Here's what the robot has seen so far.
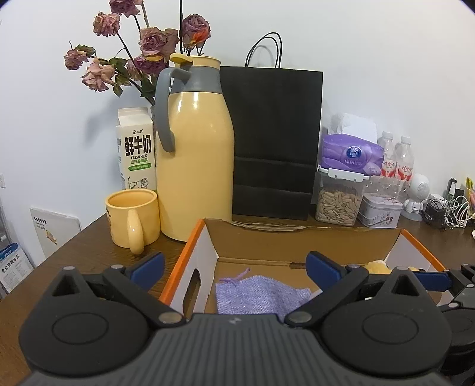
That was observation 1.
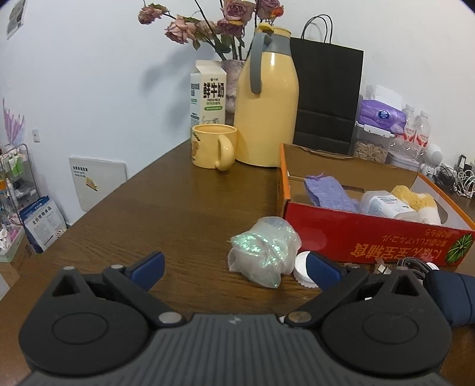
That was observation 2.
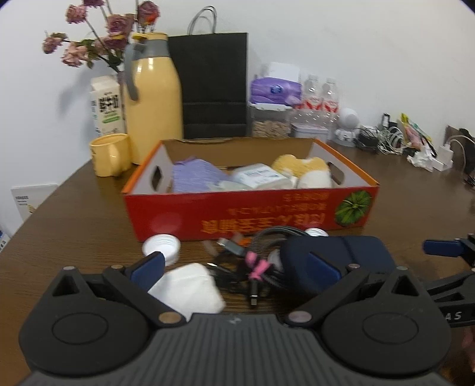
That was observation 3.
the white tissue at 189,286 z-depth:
0.18 m.
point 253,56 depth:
0.59 m.
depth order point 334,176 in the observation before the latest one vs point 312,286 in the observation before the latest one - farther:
Point 334,176 in the observation before the latest one.
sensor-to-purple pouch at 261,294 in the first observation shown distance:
0.20 m.
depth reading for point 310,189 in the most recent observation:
0.24 m.
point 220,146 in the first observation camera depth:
0.35 m.
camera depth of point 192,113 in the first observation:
0.31 m.
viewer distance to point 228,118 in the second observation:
0.57 m.
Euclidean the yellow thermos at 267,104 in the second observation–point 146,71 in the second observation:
0.54 m.
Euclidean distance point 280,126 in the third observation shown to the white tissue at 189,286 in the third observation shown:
0.51 m.
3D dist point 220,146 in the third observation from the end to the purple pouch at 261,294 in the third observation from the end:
0.23 m.
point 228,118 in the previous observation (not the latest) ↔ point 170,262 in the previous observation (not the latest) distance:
0.45 m.
